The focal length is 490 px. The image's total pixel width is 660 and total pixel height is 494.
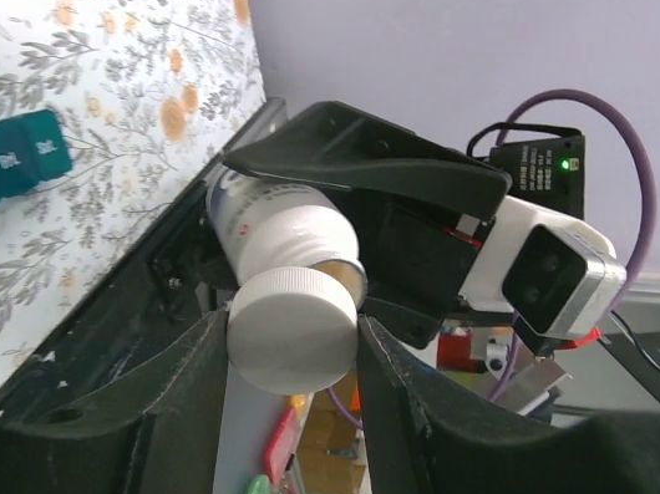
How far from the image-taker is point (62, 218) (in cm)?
32.9

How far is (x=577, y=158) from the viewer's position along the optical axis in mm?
282

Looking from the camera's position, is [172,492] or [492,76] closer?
[172,492]

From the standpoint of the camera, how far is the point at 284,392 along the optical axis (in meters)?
0.14

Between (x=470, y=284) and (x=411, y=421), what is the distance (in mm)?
192

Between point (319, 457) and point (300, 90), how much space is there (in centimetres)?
179.8

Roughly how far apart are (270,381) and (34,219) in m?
0.25

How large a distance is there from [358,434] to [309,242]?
2.17 metres

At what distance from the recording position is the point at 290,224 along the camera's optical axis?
0.18m

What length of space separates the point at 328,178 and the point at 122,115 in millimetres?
259

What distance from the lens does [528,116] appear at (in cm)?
65.6

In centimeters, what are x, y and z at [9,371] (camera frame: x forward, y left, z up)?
(28.9, 20.2, -7.8)

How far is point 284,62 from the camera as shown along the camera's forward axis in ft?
2.24

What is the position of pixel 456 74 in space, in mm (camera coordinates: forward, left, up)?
(647, -162, 222)

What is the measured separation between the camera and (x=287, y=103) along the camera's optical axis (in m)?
0.73

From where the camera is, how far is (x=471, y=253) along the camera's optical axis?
0.24m

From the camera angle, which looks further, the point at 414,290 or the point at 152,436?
the point at 414,290

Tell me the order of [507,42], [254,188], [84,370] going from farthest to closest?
[507,42], [84,370], [254,188]

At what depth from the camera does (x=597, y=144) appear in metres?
0.65

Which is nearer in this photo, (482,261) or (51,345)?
(482,261)

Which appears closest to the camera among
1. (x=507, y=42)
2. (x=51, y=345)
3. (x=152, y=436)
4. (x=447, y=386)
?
(x=152, y=436)

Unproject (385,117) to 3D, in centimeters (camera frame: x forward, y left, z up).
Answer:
(70.2, -7.7, 18.2)

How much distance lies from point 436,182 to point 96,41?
0.29 meters
